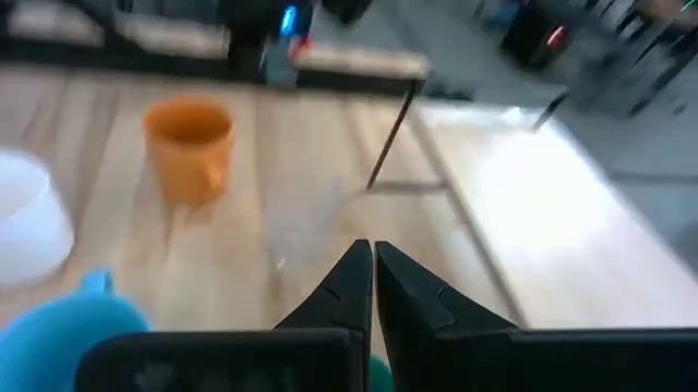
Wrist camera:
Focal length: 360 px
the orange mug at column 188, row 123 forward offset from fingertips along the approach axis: 12 in.
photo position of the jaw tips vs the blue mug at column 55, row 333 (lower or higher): Higher.
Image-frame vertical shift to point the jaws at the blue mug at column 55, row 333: Down.
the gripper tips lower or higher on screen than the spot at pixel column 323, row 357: Higher.
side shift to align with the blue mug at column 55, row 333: Left by 8 in.
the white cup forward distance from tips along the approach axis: 6 in.
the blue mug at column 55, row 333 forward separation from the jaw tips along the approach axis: 4 in.
